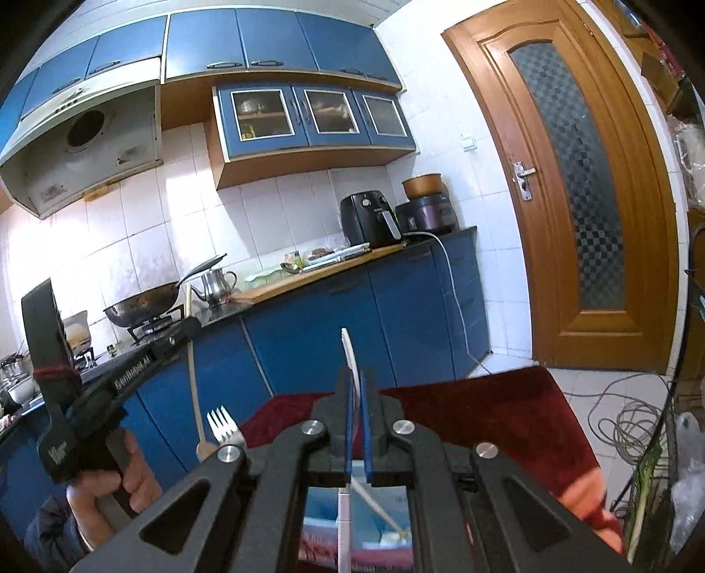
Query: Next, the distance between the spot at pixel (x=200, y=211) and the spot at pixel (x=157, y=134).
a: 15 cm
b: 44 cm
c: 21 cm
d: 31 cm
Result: b
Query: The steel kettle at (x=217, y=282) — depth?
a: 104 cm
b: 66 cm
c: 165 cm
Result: a
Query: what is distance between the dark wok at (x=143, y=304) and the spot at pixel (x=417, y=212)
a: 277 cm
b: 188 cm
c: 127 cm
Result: c
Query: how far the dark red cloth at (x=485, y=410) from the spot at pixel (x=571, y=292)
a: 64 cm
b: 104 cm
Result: b
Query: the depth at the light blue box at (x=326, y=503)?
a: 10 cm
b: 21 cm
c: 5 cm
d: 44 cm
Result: b
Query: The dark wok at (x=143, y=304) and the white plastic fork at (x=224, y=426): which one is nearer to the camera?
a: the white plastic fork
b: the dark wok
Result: a
